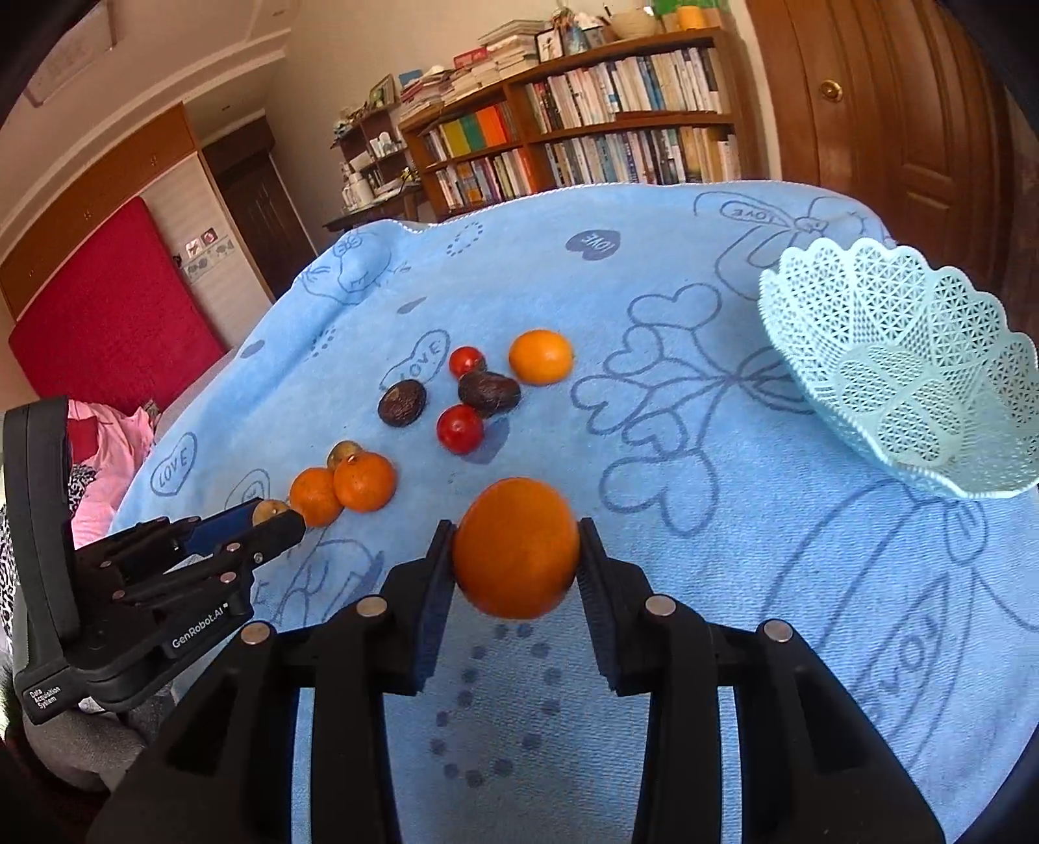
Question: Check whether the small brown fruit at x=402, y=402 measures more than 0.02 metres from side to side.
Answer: Yes.

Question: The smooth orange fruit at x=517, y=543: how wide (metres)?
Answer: 0.034

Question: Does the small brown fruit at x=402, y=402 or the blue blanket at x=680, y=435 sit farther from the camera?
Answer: small brown fruit

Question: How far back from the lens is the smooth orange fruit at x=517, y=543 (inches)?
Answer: 3.9

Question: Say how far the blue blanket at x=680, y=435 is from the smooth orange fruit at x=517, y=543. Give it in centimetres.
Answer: 13.8

